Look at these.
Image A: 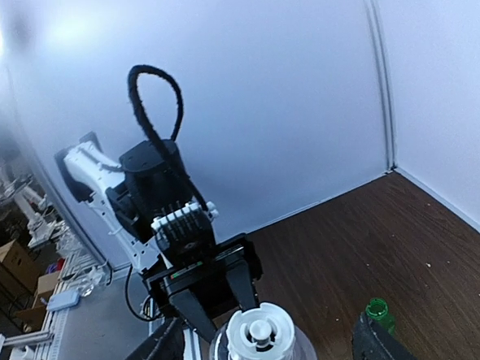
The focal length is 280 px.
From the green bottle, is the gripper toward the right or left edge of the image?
Left

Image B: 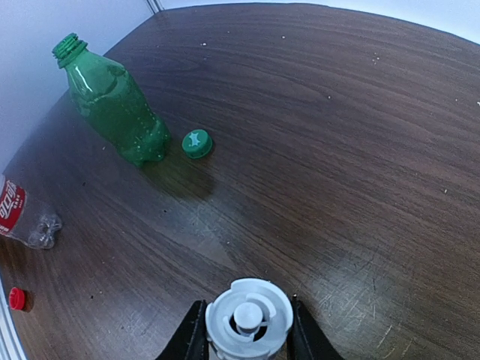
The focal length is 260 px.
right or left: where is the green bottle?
Left

